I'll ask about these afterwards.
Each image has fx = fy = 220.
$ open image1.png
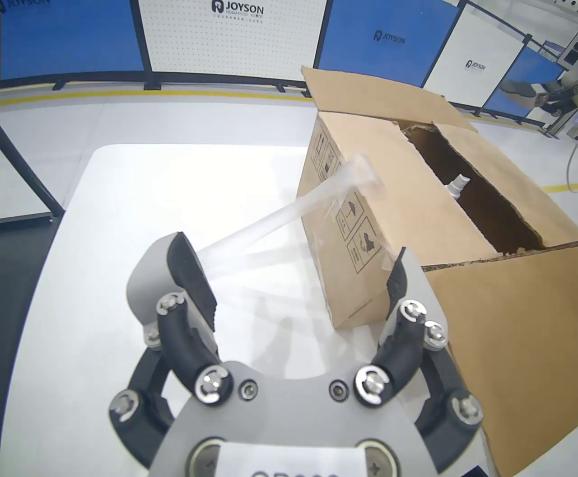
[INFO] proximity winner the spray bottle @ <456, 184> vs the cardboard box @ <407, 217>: The cardboard box
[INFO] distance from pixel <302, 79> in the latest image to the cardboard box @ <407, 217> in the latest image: 249.2 centimetres
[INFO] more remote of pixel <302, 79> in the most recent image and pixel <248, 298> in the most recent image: Pixel <302, 79> in the most recent image
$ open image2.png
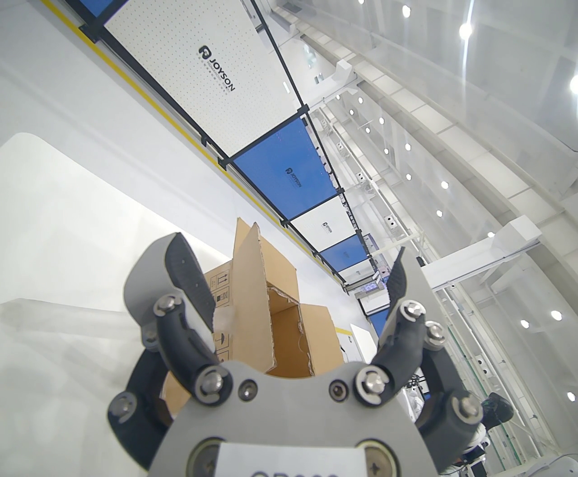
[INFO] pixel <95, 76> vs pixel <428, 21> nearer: Pixel <95, 76>
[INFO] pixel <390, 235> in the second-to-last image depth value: 17.1 centimetres
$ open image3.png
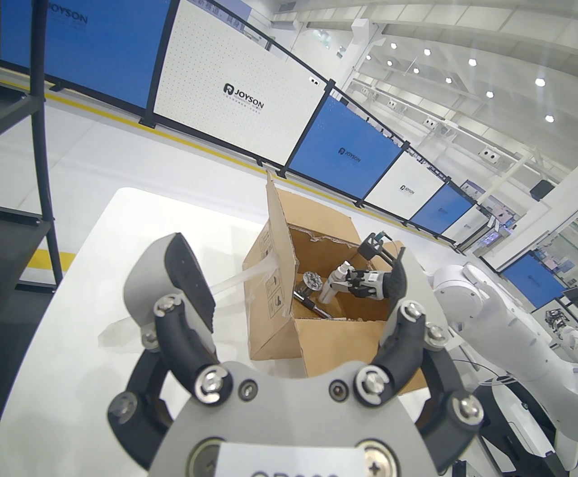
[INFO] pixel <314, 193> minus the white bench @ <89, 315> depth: 266.0 centimetres
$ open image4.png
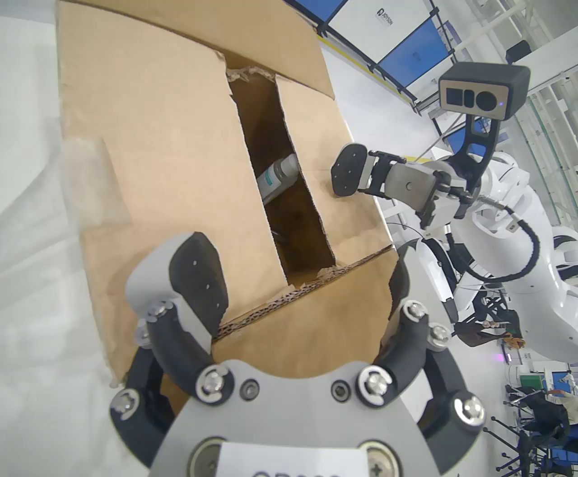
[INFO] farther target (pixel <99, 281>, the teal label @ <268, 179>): The teal label @ <268, 179>
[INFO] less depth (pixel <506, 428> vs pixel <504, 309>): Pixel <504, 309>
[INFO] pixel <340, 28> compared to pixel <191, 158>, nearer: Pixel <191, 158>
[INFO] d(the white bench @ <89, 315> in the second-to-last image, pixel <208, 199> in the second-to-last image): 150.8 centimetres
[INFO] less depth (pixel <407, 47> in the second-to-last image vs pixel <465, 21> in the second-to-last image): Pixel <465, 21> in the second-to-last image
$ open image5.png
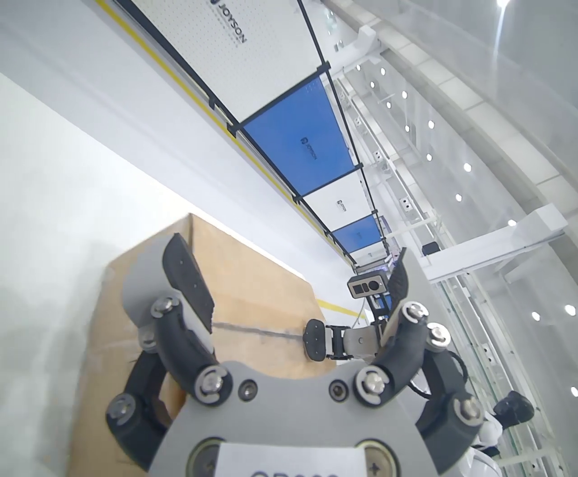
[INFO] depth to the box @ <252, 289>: 27.6 centimetres
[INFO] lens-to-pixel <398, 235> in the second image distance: 765.2 centimetres
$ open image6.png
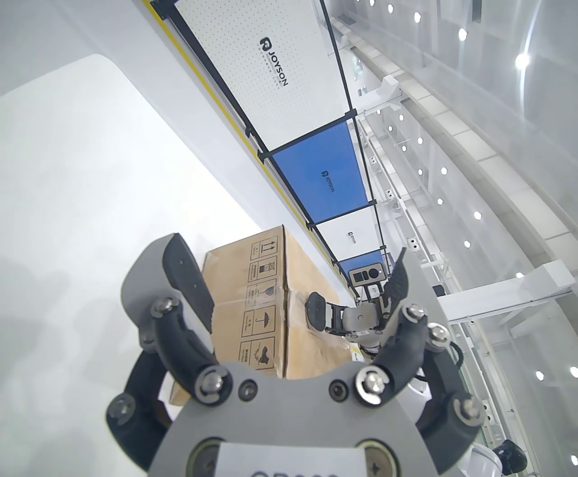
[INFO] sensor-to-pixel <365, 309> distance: 33.1 centimetres
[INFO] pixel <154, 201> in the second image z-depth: 138.7 centimetres
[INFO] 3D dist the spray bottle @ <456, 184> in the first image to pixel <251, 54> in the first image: 227.4 centimetres
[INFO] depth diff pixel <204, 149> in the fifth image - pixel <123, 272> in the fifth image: 149.2 centimetres
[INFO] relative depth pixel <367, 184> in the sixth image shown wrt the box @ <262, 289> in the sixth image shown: 268.3 centimetres
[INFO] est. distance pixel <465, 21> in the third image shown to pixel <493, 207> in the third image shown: 537.5 centimetres
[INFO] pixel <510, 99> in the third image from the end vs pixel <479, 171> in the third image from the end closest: Pixel <510, 99> in the third image from the end
